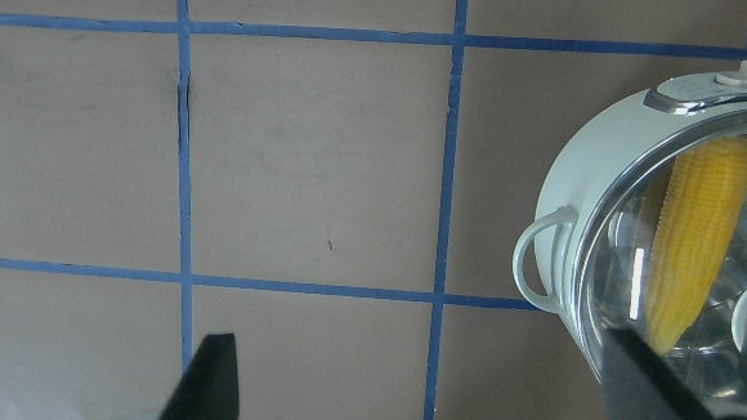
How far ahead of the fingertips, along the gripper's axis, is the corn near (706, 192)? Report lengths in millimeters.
roughly 262 mm
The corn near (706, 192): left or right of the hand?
right
